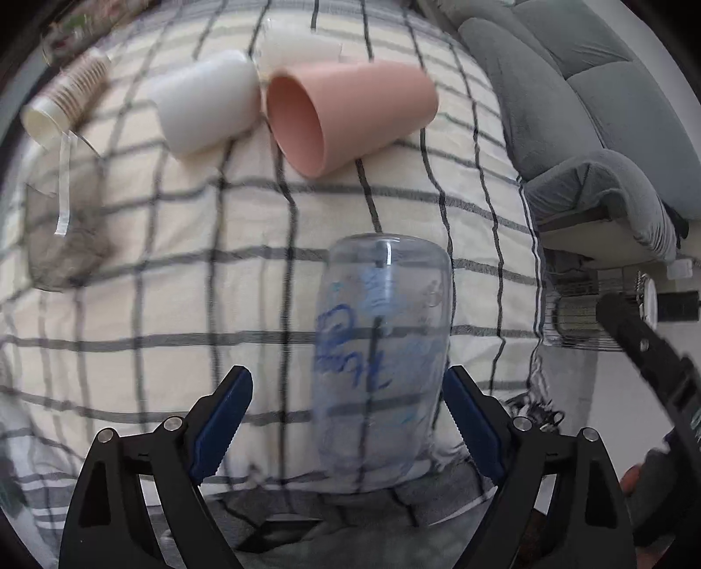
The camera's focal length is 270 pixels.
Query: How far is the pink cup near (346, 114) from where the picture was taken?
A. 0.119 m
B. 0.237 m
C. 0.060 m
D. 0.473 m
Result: A
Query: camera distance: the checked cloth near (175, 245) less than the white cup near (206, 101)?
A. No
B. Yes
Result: A
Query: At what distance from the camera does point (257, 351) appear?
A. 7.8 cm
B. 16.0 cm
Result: B
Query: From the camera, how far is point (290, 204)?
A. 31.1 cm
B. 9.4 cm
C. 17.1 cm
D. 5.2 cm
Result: C
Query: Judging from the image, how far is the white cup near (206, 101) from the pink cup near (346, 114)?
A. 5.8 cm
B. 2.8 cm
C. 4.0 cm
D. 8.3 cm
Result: D
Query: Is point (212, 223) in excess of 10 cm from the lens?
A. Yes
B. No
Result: A
